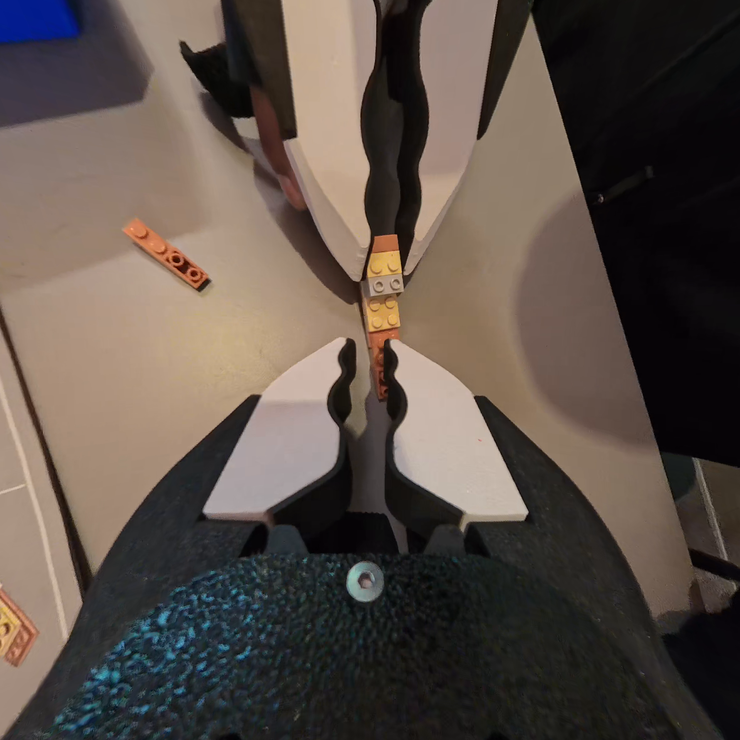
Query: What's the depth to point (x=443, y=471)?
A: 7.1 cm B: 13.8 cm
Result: A
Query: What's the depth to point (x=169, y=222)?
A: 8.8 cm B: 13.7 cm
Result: B
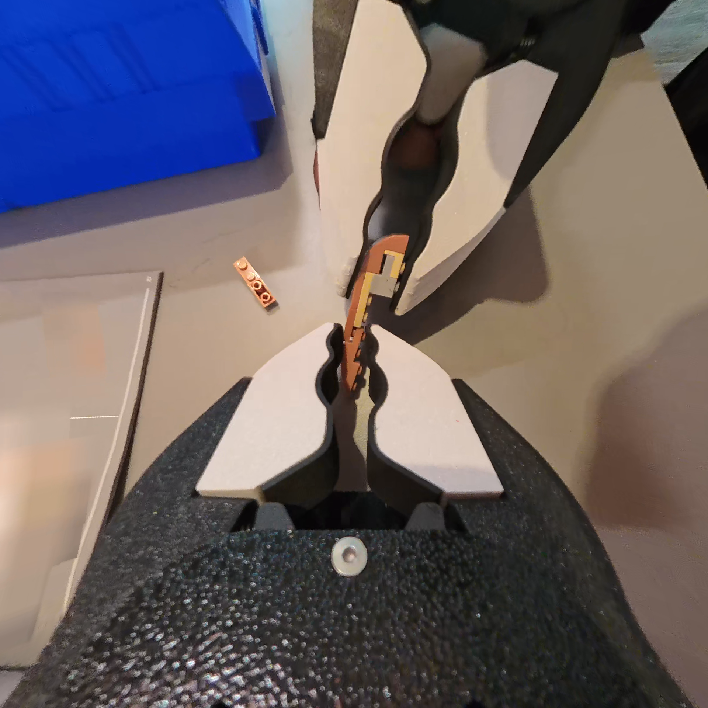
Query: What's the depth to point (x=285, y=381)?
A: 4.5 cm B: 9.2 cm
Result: B
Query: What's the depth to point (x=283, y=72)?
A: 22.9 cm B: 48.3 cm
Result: A
